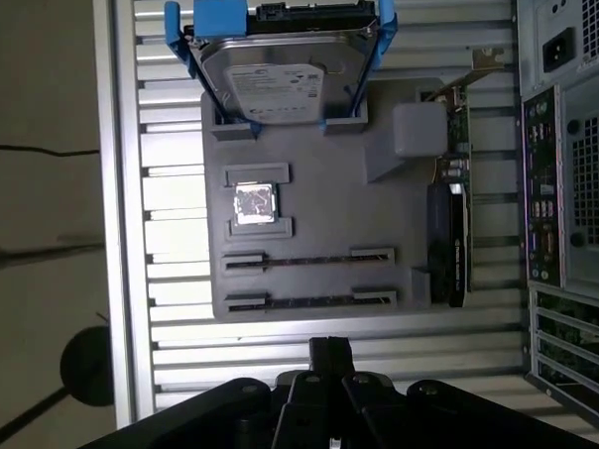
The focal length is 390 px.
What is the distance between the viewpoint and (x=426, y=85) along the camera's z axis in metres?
0.349

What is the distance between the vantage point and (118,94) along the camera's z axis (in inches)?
14.06

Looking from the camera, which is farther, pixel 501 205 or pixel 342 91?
pixel 501 205

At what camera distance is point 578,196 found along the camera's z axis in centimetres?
28.4

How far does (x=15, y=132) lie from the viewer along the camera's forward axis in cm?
117.8

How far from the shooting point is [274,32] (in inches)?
7.85

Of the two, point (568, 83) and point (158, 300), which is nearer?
point (568, 83)

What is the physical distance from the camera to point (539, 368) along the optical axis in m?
0.333

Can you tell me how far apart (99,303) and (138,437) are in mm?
1234

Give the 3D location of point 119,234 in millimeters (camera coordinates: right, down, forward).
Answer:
(-163, 9, 352)

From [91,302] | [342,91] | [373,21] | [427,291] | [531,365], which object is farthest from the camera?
[91,302]

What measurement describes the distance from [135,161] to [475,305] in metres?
0.336

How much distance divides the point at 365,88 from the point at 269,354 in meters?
0.238

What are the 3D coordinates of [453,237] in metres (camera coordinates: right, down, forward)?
(0.109, 0.009, 0.276)

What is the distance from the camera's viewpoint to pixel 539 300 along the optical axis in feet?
1.081

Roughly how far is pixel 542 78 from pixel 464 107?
0.121 meters

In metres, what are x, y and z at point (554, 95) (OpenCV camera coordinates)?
(0.196, -0.099, 0.301)

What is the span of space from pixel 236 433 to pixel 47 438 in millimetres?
1435

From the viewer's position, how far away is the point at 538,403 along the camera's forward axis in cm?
35.5

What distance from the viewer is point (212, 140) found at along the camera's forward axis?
0.346 meters

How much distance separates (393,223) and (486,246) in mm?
91

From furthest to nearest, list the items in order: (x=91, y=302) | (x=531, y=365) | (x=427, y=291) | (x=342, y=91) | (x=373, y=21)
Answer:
1. (x=91, y=302)
2. (x=531, y=365)
3. (x=427, y=291)
4. (x=342, y=91)
5. (x=373, y=21)

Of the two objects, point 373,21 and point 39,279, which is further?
point 39,279
